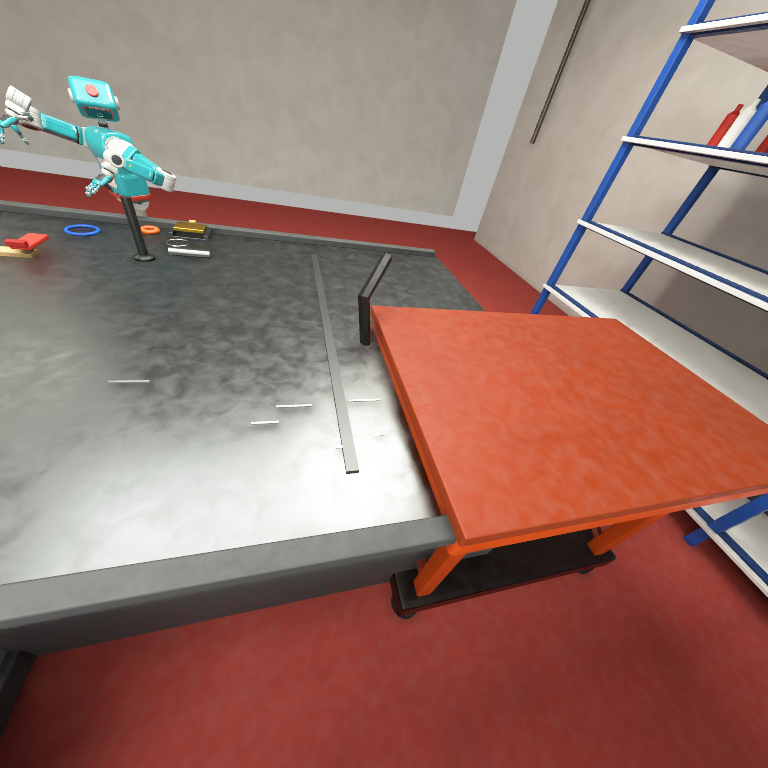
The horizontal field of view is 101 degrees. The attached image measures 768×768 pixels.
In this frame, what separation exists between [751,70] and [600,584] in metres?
4.026

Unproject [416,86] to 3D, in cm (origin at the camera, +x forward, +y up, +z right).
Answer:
(570.9, 544.4, 59.5)

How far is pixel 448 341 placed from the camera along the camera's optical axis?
1097 millimetres

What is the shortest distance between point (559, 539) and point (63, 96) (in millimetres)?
8510

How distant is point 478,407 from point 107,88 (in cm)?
210.3

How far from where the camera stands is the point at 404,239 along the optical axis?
17.512ft

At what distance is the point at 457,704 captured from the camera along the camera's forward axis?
1.140 meters

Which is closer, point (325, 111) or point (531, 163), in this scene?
point (531, 163)

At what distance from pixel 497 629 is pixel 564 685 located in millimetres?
288

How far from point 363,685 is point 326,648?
7.01 inches

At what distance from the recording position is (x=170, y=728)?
0.981 meters

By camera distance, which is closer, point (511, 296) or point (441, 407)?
point (441, 407)

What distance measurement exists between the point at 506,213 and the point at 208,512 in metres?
6.078

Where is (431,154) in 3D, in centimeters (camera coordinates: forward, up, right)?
(647.8, 476.6, 98.6)

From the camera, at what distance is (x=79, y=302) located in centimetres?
101.6

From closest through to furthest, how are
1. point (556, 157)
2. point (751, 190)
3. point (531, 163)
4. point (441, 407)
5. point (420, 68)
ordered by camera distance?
point (441, 407), point (751, 190), point (556, 157), point (531, 163), point (420, 68)

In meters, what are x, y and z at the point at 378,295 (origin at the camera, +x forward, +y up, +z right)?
(1.451, 0.412, -0.026)

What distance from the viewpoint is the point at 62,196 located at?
4039mm

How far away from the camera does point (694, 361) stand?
2.125m

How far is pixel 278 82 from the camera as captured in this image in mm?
5276

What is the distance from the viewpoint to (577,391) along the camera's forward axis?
100.8 cm

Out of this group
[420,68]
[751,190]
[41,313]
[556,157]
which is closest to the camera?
[41,313]

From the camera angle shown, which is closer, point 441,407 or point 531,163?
point 441,407
